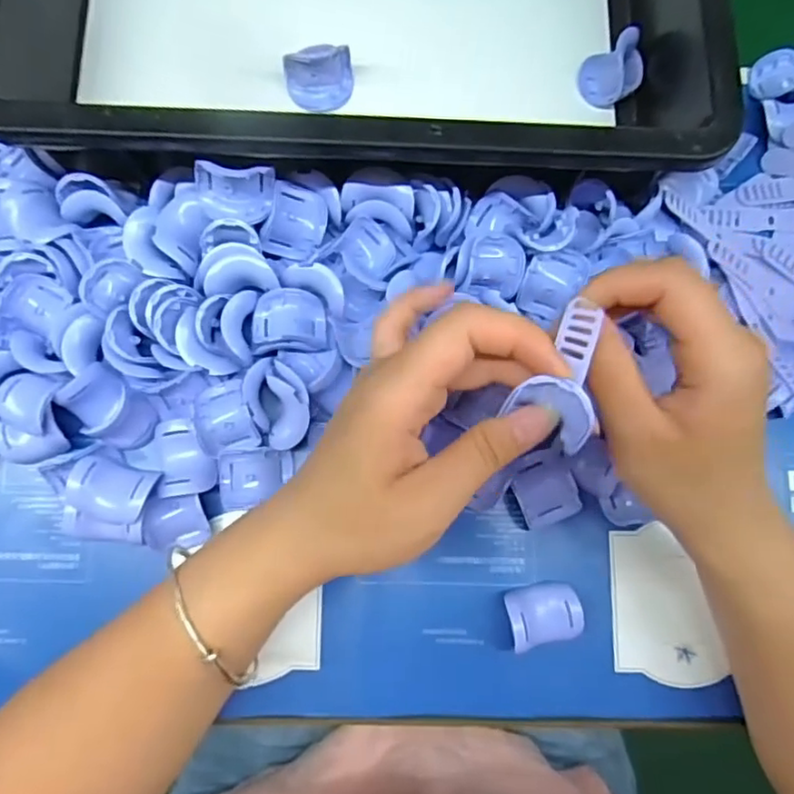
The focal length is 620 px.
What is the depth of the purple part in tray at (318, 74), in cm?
34.1
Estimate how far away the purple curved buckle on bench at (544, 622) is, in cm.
31.0
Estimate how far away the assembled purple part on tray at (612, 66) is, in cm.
35.4
